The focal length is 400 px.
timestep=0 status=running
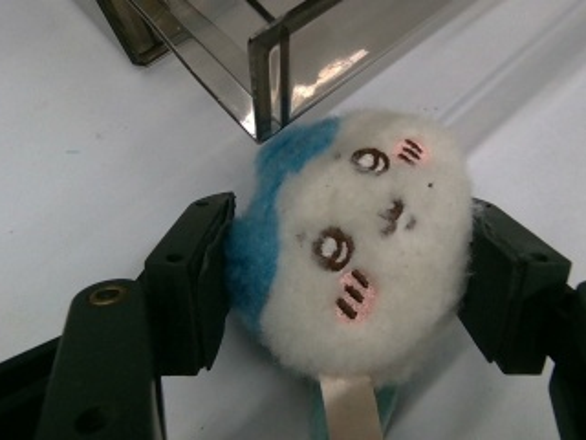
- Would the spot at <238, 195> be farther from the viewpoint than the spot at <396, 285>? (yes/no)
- Yes.
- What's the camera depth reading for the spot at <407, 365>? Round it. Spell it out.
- Seven centimetres.
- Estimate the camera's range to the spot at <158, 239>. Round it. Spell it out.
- Eleven centimetres.
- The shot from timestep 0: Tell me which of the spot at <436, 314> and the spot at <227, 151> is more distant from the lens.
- The spot at <227, 151>.
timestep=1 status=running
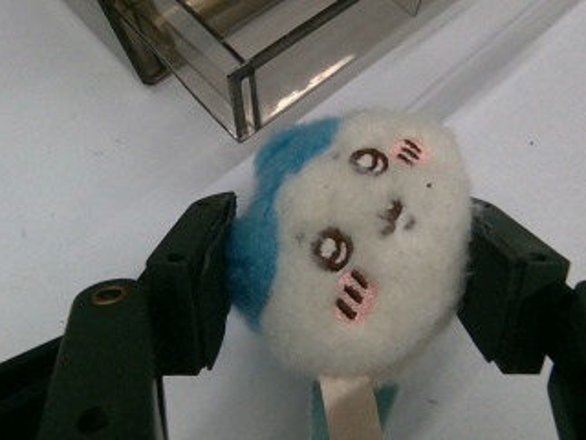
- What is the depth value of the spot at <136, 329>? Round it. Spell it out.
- Six centimetres.
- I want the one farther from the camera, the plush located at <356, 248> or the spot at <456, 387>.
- The spot at <456, 387>.
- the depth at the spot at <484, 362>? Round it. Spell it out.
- Thirteen centimetres.
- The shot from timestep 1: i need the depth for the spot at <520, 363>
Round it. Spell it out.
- Seven centimetres.
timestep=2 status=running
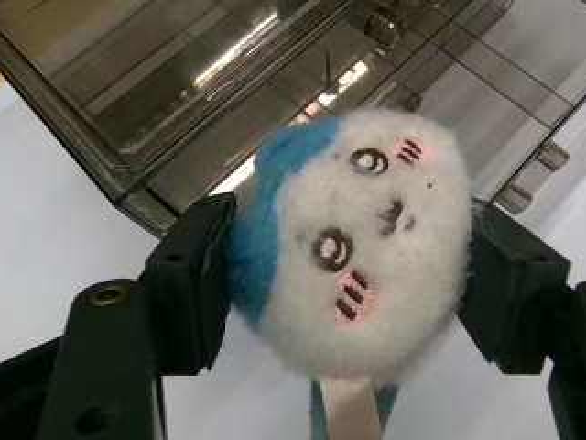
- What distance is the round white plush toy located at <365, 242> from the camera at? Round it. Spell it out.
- Seven centimetres.
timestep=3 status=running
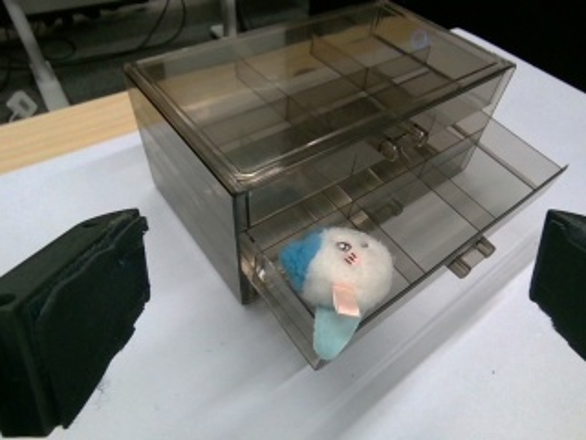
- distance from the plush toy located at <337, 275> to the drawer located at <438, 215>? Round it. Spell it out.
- Seventeen centimetres.
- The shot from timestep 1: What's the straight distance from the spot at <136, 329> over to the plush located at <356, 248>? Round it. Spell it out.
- Four centimetres.
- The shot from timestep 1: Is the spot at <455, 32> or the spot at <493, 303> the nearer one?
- The spot at <493, 303>.
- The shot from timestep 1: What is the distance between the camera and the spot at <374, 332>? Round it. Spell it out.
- Seven centimetres.
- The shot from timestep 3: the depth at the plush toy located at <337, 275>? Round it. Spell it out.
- Eighteen centimetres.
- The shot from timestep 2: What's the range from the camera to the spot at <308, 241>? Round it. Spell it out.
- Seven centimetres.
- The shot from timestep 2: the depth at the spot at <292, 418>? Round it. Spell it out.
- Eighteen centimetres.
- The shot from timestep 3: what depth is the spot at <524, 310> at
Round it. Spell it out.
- Twenty-six centimetres.
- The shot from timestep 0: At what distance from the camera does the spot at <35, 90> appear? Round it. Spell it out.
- Thirteen centimetres.
